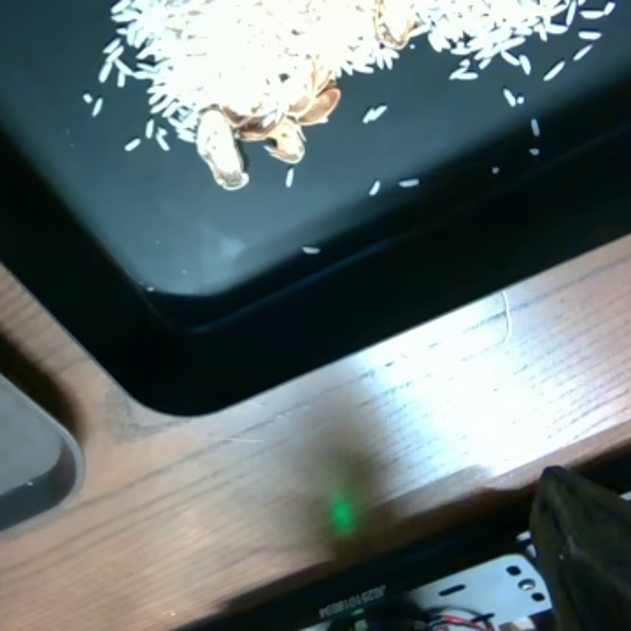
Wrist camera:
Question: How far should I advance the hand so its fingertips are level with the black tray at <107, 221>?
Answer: 0.132 meters

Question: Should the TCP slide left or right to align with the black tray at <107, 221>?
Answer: Left

